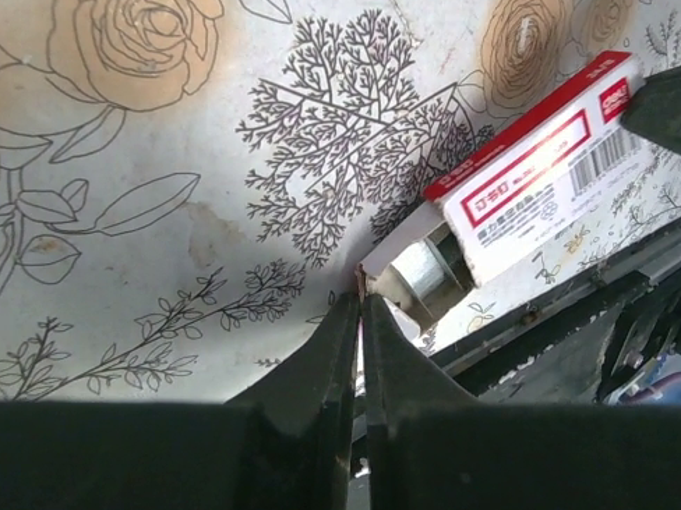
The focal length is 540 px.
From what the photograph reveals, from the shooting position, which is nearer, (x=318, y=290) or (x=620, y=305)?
(x=318, y=290)

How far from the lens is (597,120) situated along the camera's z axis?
0.474ft

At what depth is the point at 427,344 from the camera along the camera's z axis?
19.0 cm

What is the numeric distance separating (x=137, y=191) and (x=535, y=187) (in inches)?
4.02

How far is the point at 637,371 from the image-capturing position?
35.7 cm

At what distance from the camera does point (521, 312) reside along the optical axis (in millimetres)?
267

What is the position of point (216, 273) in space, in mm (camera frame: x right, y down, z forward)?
(-27, 4, 119)

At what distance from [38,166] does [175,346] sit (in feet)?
0.162

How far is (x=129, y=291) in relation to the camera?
0.108 m

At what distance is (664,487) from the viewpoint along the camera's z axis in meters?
0.030

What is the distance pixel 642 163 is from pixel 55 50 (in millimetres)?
161

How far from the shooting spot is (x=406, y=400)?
0.079m

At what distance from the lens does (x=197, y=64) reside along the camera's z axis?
0.311 feet

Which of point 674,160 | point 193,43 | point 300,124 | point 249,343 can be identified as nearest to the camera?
point 193,43

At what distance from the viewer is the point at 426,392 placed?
83mm

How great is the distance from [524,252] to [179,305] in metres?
0.098

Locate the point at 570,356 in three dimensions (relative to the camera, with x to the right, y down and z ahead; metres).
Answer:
(0.125, 0.055, 0.289)

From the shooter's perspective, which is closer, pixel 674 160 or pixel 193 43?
pixel 193 43

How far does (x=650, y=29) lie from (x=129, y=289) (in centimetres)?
19.4

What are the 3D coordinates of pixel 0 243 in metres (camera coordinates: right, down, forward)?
(-0.054, -0.002, 0.089)

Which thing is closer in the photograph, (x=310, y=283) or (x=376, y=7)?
(x=376, y=7)

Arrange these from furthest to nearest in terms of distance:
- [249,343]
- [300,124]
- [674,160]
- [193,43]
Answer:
[674,160] → [249,343] → [300,124] → [193,43]

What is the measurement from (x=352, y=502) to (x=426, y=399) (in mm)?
148
